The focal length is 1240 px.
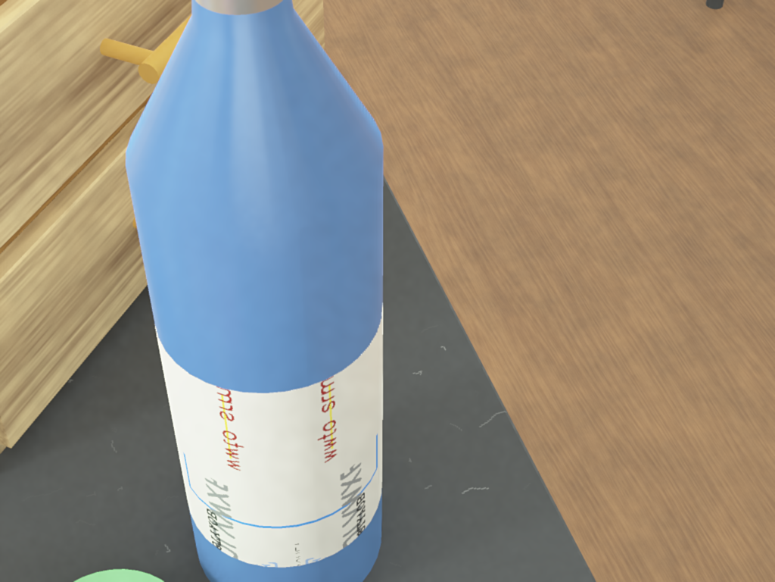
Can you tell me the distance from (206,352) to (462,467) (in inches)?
8.48

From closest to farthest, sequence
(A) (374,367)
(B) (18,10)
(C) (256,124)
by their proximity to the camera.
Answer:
(C) (256,124) → (A) (374,367) → (B) (18,10)

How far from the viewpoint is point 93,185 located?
1.982 ft

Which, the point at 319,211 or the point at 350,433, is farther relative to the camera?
the point at 350,433

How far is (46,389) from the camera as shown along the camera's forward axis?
620mm

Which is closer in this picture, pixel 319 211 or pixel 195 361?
pixel 319 211

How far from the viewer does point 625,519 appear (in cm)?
132.1

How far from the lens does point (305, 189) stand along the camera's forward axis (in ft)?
1.290

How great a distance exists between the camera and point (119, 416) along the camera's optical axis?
638mm

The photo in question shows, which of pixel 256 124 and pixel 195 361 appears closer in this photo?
pixel 256 124

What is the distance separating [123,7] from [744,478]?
0.993 meters

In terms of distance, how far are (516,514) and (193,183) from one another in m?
0.279

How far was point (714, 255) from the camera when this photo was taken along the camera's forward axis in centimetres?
161.1

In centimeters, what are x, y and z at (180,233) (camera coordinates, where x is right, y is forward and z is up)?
(-6.7, 40.0, 1.9)

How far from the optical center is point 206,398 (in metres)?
0.458

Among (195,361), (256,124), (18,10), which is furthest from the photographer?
(18,10)

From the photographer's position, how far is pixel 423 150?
176.0cm

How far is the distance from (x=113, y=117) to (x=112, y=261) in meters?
0.081

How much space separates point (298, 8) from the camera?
0.762 m

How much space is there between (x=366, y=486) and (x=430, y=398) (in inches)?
5.14

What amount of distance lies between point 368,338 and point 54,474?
230 millimetres

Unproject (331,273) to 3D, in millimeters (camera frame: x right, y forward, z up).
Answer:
(-19, 417, 6)

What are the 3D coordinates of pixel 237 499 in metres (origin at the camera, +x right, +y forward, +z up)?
(-0.061, 0.498, -0.084)
